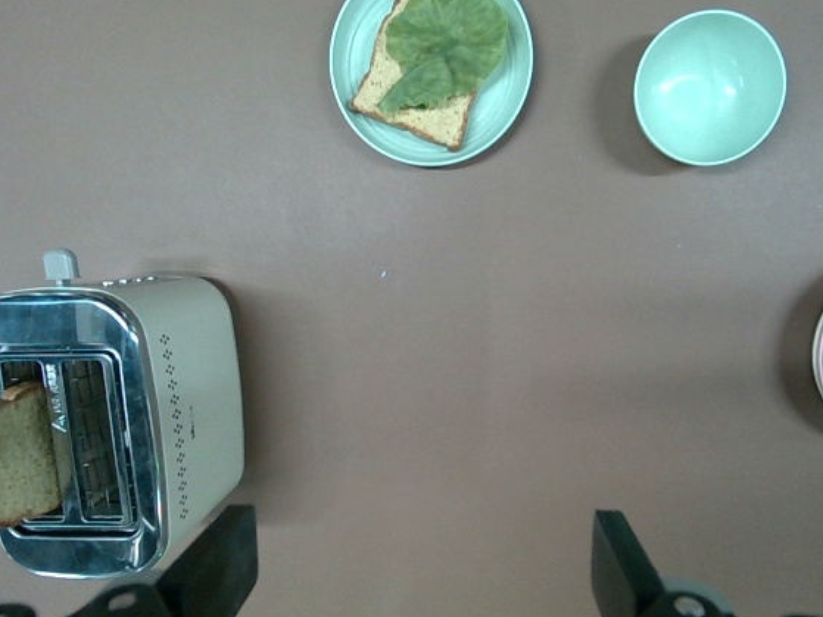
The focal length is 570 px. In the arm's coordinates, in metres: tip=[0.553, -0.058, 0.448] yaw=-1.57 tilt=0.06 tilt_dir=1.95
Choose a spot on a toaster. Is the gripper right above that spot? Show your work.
Toaster: at (130, 355)
Spot straight below the gripper: (477, 336)
Error right in the picture: about -0.271 m
Error up in the picture: about 0.011 m (as if seen from straight overhead; perspective puts the point's pixel below the landing spot)
Picture right, in the arm's axes = (cos(yaw), sin(yaw)) = (cos(-1.57), sin(-1.57)) = (0.001, -1.000)
Picture up, in the arm's axes = (-sin(yaw), cos(yaw)) = (1.000, 0.001)
Move = error right * picture right + error up * picture up = -0.271 * (0.001, -1.000) + 0.011 * (1.000, 0.001) = (0.011, 0.271) m
Goal = tip + move = (0.553, -0.058) + (0.011, 0.271) = (0.564, 0.213) m
Length of the move = sqrt(0.011^2 + 0.271^2) = 0.271 m
Lined up (within 0.02 m)? 0.271 >= 0.02, so no
